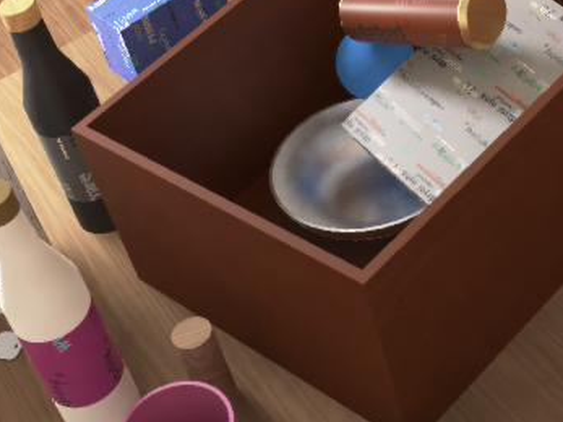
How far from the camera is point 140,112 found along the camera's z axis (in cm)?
102.8

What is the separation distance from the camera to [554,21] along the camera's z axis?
1017mm

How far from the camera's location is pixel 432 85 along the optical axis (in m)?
1.044

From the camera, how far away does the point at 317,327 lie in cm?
90.3

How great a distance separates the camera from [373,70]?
1081 millimetres

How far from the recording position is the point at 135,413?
35.51 inches

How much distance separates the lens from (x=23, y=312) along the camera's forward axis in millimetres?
900

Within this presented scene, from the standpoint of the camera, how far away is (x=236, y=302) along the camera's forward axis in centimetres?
98.2

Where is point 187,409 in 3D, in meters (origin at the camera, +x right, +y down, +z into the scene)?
(-0.066, 0.139, 0.925)

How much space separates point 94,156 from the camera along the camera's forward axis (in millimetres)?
995
